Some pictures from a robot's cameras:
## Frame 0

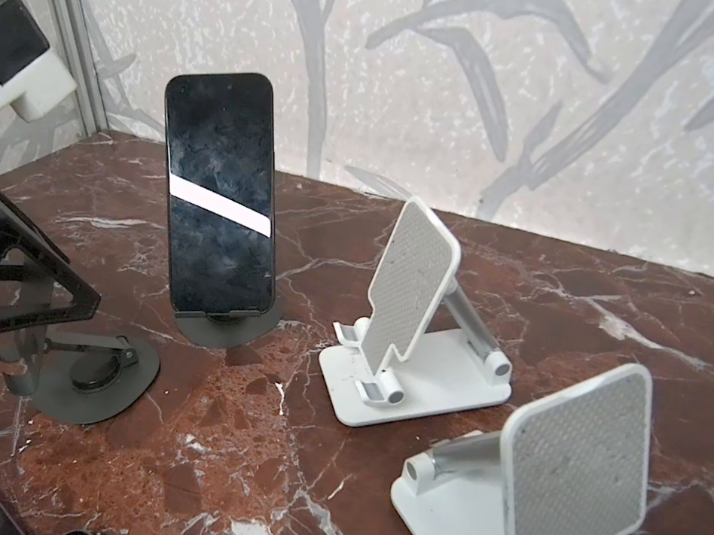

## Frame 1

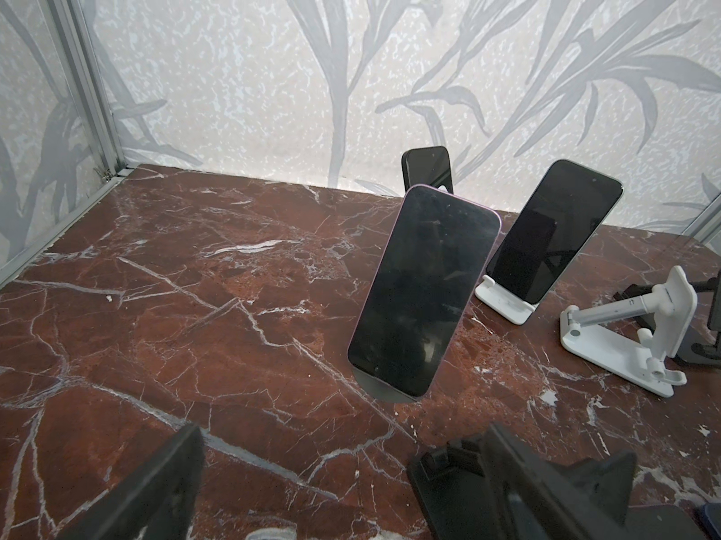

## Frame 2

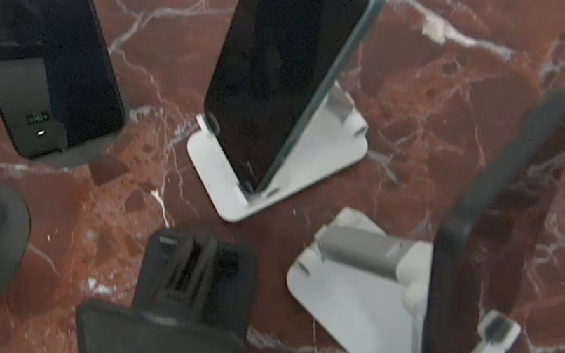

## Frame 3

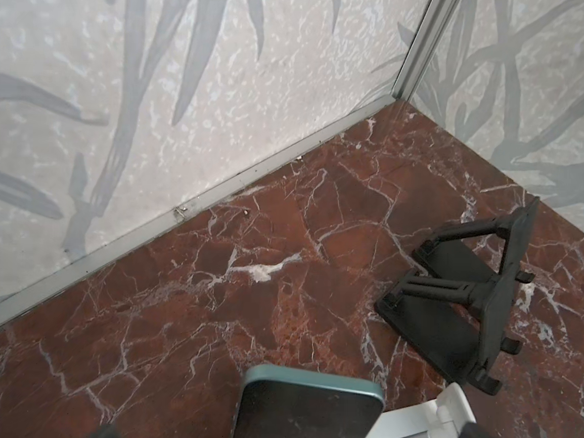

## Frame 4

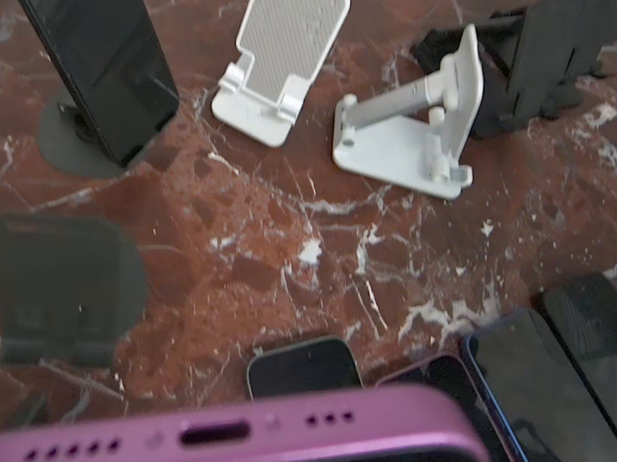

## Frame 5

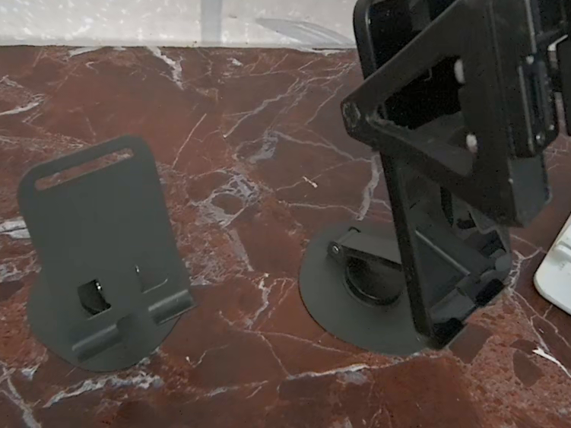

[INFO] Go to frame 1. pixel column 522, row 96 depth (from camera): 0.533 metres.
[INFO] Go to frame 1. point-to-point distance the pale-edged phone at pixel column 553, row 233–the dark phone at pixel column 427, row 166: 0.164 metres.
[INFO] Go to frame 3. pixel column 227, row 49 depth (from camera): 0.351 metres.
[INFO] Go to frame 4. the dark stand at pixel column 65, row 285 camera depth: 0.186 metres.
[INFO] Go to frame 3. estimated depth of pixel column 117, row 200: 0.355 metres.
